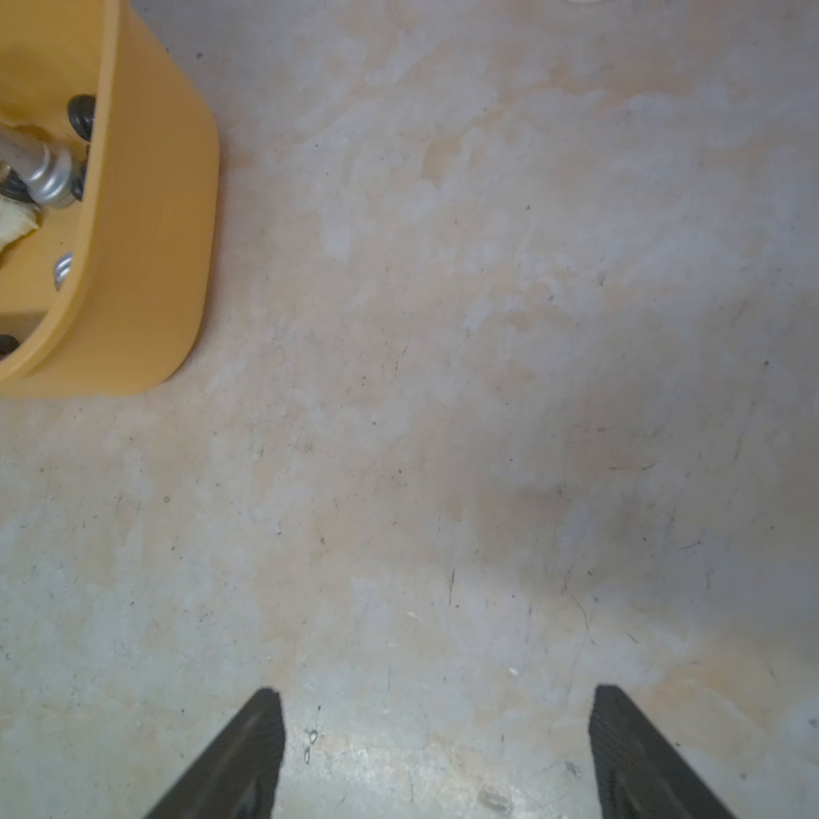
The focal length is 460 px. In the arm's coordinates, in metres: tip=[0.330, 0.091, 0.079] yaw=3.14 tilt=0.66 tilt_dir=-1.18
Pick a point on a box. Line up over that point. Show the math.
Box: pixel (147, 212)
Where the gripper would land: (498, 613)
Error right in the image ≈ -0.121 m
Error up in the image ≈ 0.135 m
Image right, in the arm's axes = (cos(yaw), sin(yaw)) = (cos(3.14), sin(3.14)) = (-1.000, 0.002)
Image up, in the arm's axes = (-sin(yaw), cos(yaw)) = (-0.002, -1.000)
Move = error right × image right + error up × image up = -0.121 × (-1.000, 0.002) + 0.135 × (-0.002, -1.000) = (0.121, -0.135) m
Target = tip + move = (0.330, 0.091) + (0.121, -0.135) = (0.451, -0.044) m
Length of the move = √(0.121² + (-0.135)²) = 0.181 m
Lined up already (within 0.02 m)? 0.181 ≥ 0.02, so no
